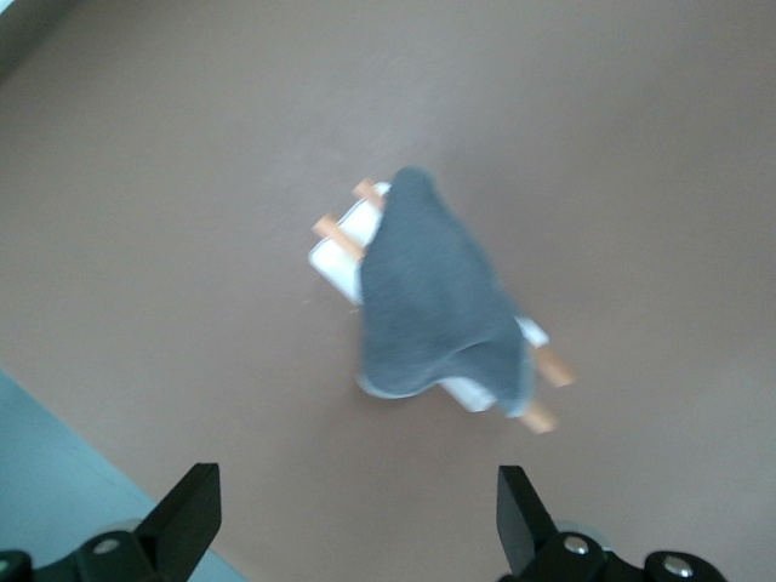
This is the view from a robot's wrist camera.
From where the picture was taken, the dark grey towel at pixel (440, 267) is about 0.397m away.
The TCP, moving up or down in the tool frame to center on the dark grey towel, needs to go 0.066m up.
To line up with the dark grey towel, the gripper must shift right.
